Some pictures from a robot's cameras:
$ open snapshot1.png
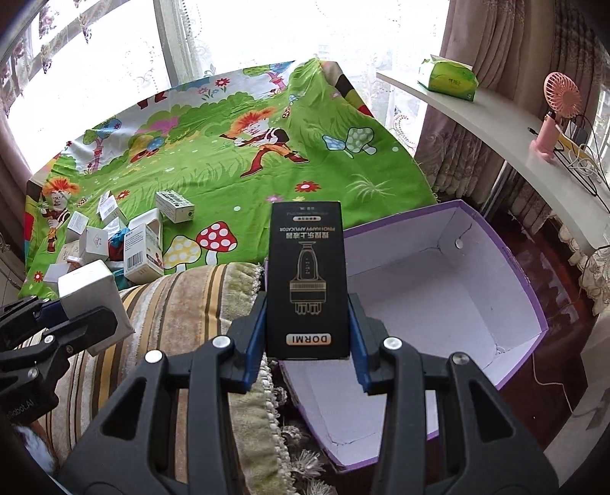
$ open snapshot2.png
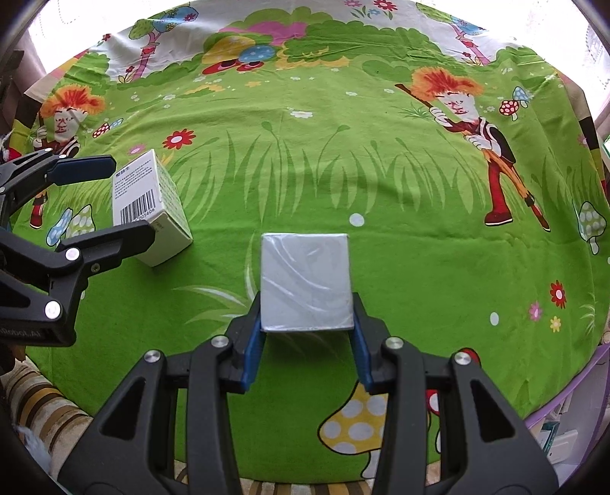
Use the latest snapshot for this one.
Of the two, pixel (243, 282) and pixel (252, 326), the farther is pixel (243, 282).
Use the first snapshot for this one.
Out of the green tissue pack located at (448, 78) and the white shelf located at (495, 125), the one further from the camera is the green tissue pack.
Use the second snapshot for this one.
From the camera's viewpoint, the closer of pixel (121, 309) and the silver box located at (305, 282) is the silver box located at (305, 282).
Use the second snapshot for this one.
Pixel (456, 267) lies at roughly 5 inches from the camera.
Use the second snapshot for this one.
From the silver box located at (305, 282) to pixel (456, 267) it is 4 inches.
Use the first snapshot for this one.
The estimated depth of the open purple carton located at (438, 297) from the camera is 13 inches.
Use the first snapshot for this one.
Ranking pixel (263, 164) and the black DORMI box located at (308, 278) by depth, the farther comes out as pixel (263, 164).
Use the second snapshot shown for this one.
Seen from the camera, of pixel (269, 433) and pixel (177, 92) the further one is pixel (177, 92).
